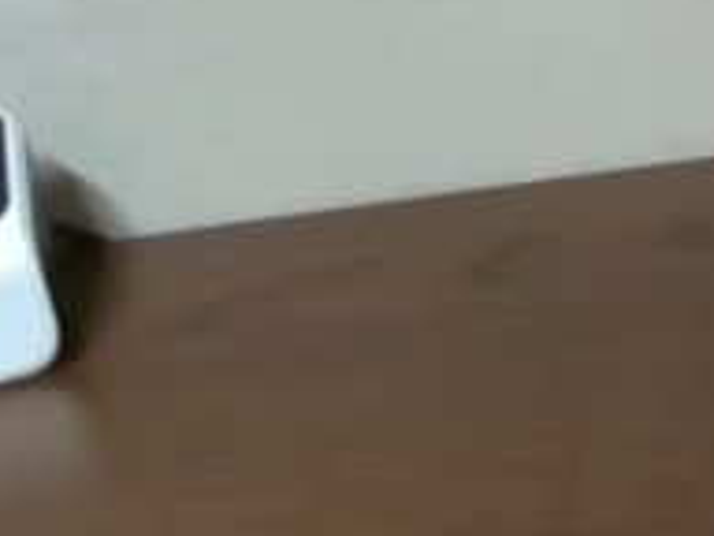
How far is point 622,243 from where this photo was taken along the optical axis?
53.5cm

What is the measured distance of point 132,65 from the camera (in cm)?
60.0

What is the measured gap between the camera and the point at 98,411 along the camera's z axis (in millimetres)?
486

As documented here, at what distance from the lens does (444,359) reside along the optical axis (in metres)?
0.474

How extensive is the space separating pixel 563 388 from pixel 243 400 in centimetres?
12.5

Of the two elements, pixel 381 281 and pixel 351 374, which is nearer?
pixel 351 374

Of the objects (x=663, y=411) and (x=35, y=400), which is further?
(x=35, y=400)

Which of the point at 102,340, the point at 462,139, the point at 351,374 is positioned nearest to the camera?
the point at 351,374

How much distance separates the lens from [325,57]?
591mm

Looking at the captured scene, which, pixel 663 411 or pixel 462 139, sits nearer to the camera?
pixel 663 411

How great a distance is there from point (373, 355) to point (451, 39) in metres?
0.177

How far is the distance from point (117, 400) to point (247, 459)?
8.2 cm

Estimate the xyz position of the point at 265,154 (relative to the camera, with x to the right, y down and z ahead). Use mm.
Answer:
(-45, -56, 616)

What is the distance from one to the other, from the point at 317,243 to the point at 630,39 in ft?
0.582

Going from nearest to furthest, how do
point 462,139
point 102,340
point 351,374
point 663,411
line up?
1. point 663,411
2. point 351,374
3. point 102,340
4. point 462,139

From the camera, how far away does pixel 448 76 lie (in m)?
0.591

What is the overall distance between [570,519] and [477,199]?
0.845 feet

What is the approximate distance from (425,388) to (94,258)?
234 millimetres

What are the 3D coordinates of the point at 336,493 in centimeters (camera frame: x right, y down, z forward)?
(-0.7, 7.7, 40.7)

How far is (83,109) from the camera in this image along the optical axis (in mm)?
611

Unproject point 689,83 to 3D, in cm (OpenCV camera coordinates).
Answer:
(16.1, -8.8, 58.5)

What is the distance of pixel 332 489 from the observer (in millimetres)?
410

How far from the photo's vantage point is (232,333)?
52.5 centimetres
